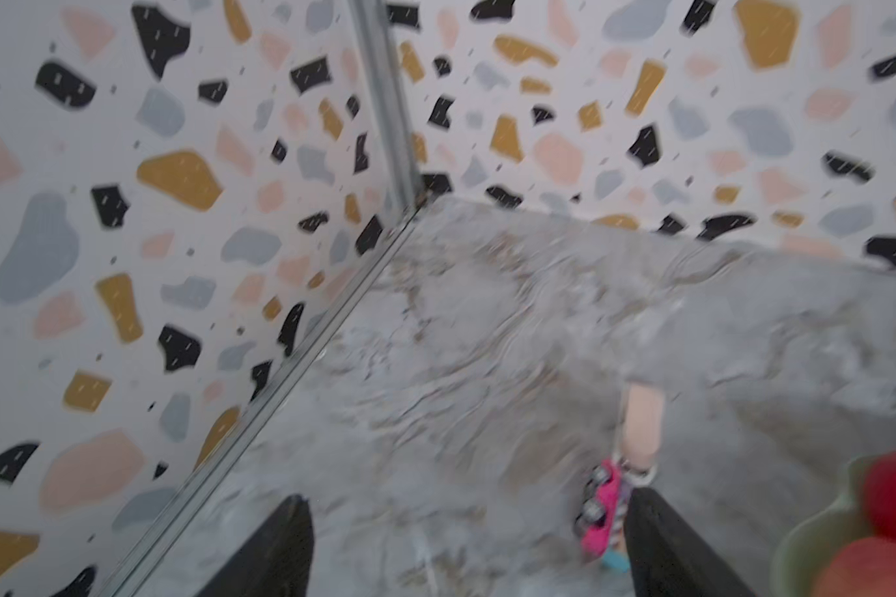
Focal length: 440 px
In the gripper frame, the vertical correction needed to align with the speckled red fruit located at (886, 593) is 9.2 cm down.
The approach-axis offset between the TCP and the green plate located at (838, 525) is 7.3 cm.
The left/right displacement of the speckled red fruit located at (886, 593) relative to the tool tip is 16.0 cm to the right.
